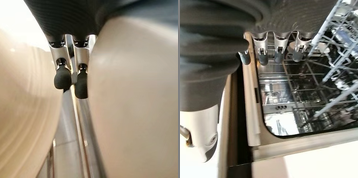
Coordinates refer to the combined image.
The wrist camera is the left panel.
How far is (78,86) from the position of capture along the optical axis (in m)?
0.09

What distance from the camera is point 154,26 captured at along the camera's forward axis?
0.07 m

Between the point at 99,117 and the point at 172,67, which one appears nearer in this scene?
the point at 172,67

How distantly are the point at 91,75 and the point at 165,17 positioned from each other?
0.06 metres

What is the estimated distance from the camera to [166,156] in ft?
0.20

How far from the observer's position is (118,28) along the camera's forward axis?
76 millimetres

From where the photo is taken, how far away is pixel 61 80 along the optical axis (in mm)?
91

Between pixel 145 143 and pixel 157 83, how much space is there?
0.04 metres

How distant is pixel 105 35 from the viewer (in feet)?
0.27

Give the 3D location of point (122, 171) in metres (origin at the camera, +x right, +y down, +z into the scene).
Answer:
(0.027, 0.067, 0.090)

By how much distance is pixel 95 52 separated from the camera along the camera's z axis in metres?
0.09

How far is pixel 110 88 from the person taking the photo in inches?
3.10

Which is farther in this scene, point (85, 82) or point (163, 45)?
point (85, 82)

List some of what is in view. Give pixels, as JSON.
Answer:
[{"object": "plate", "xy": [145, 111]}]

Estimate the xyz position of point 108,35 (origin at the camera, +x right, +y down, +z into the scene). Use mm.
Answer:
(13, -36, 80)

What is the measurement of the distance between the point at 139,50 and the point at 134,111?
0.119 ft
